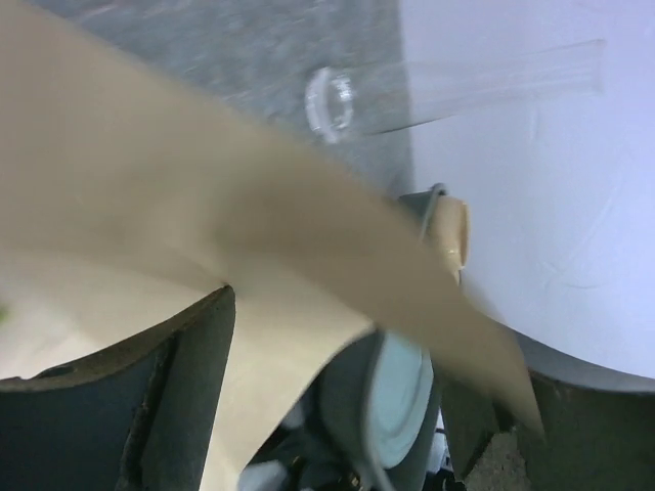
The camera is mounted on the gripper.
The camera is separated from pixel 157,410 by 3.3 in.
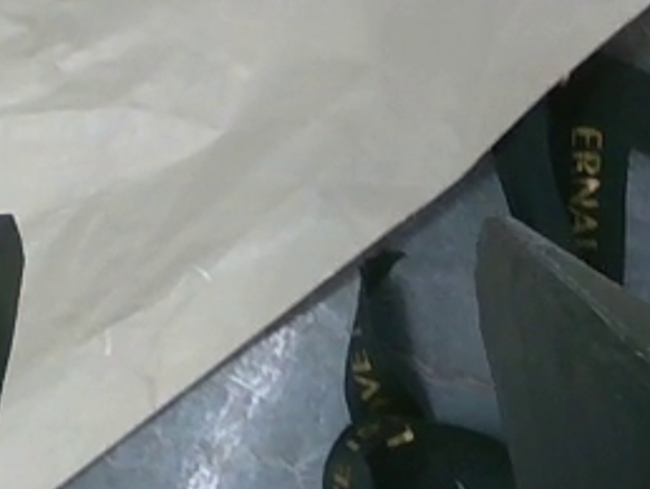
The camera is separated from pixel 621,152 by 13.0 in.
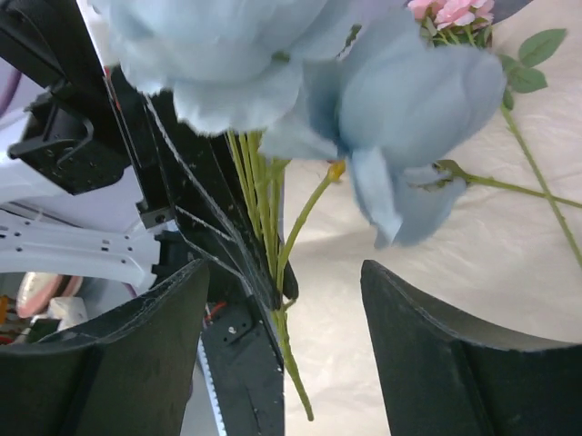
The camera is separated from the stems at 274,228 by 6.7 in.
